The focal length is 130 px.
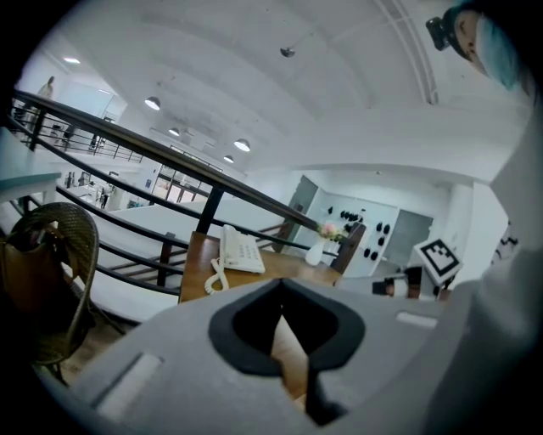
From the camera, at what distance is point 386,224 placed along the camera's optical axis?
11.275 feet

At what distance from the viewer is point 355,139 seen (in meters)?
2.160

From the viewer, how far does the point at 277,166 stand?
4.246 metres

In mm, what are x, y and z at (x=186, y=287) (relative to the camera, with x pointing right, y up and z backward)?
(-270, -216, -317)

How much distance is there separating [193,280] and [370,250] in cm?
490.6

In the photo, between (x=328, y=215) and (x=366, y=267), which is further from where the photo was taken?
(x=328, y=215)

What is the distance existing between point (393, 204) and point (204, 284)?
5.103 metres

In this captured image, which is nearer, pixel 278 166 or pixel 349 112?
pixel 349 112

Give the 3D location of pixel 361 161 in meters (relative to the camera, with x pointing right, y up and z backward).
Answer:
(1.601, 1.045, -2.001)

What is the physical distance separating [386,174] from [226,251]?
5.348 metres

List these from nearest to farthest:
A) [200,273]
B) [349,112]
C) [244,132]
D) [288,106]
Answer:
[200,273] → [349,112] → [288,106] → [244,132]

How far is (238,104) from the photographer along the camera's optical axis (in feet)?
10.967

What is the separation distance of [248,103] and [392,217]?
5996 mm

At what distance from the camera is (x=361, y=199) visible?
4.170 meters

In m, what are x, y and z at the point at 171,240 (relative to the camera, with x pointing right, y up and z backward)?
(-0.679, -0.156, -0.706)

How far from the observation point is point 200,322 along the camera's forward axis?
0.048 metres

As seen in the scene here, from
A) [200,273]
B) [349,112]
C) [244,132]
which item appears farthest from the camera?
[244,132]

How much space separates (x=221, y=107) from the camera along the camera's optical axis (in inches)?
134.94

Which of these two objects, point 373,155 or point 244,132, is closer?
point 373,155

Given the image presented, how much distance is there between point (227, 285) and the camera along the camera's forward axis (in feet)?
1.353

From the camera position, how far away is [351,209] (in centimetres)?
450.2

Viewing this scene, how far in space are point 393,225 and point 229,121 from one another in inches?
263.78

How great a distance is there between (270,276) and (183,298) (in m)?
0.418
